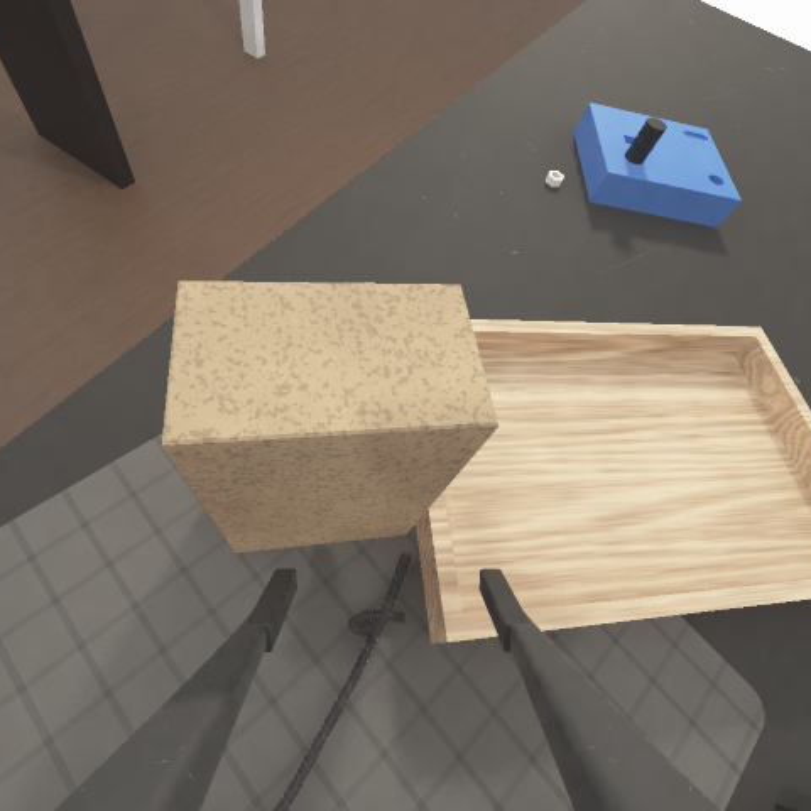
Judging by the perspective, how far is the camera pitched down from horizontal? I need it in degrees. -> 59
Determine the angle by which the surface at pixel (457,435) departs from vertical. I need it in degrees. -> 2
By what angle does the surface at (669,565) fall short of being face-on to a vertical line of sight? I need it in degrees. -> 0
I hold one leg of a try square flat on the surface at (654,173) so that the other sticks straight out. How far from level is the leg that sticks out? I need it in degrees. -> 89
